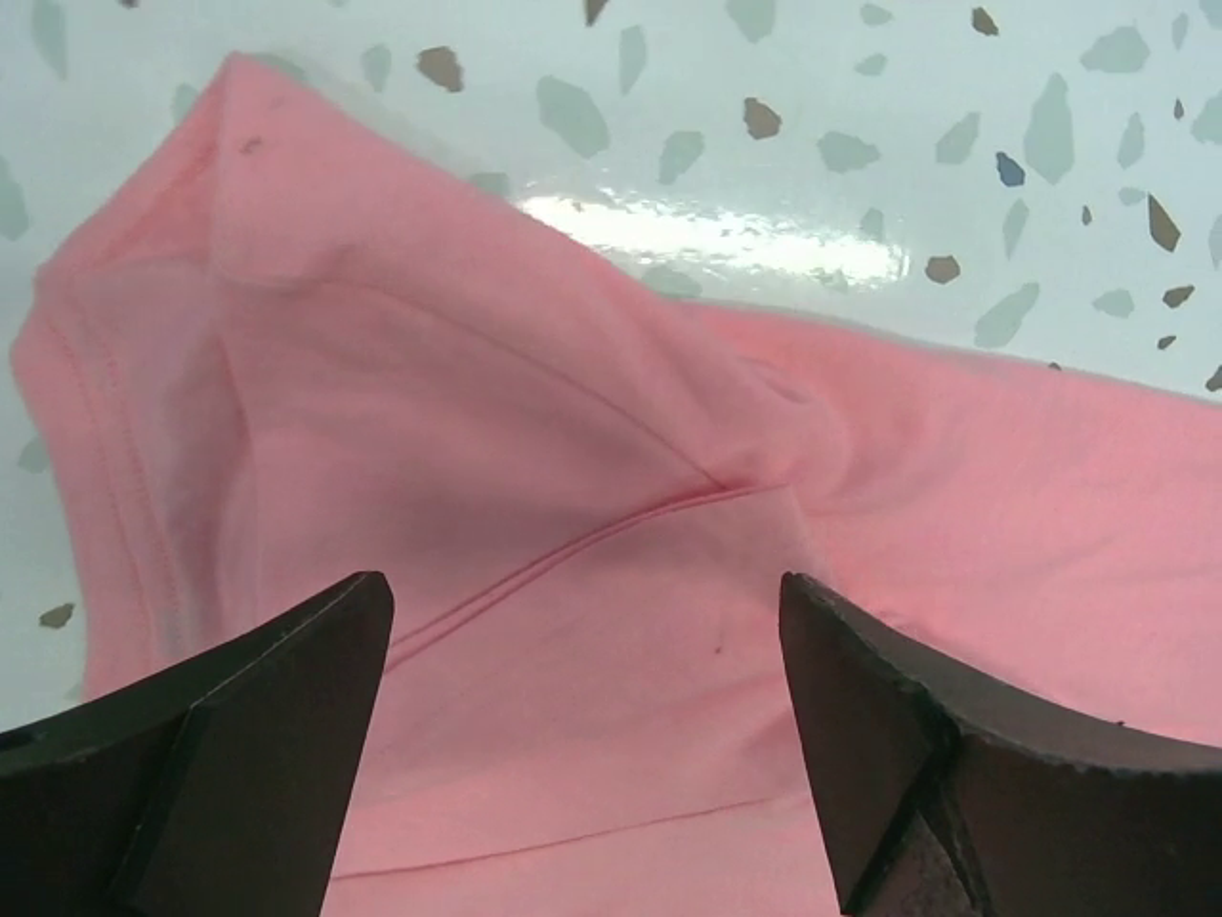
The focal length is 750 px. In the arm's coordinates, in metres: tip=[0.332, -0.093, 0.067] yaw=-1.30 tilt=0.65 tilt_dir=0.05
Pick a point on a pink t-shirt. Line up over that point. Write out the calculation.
Pink t-shirt: pixel (478, 440)
Going straight down, the gripper lands at: (557, 517)
Error right in the picture: about -0.020 m
Error up in the picture: about 0.021 m
Picture right, in the arm's axes = (cos(yaw), sin(yaw)) = (cos(-1.30), sin(-1.30)) = (0.267, -0.964)
Picture up, in the arm's axes = (-sin(yaw), cos(yaw)) = (0.964, 0.267)
Move = error right * picture right + error up * picture up = -0.020 * (0.267, -0.964) + 0.021 * (0.964, 0.267) = (0.015, 0.025) m
New position = tip + move = (0.332, -0.093) + (0.015, 0.025) = (0.347, -0.068) m
Length of the move = sqrt(0.015^2 + 0.025^2) = 0.029 m
Lined up to begin with (within 0.02 m)? 0.029 >= 0.02, so no
